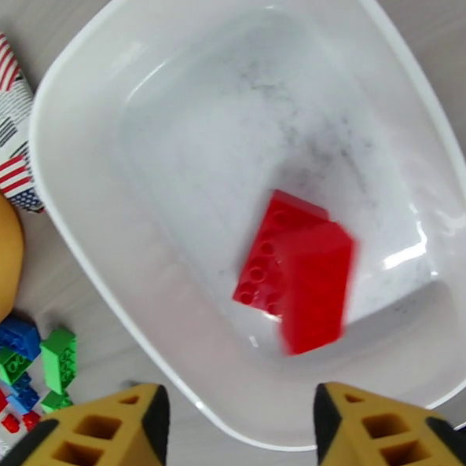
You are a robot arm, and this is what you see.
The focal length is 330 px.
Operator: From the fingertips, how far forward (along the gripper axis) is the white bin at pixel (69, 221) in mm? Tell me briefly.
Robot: About 67 mm.
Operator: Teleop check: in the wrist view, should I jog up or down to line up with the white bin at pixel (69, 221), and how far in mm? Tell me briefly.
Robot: 28 mm up in the wrist view.
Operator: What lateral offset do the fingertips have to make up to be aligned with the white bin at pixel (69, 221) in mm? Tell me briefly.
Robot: Just about 84 mm to the left.
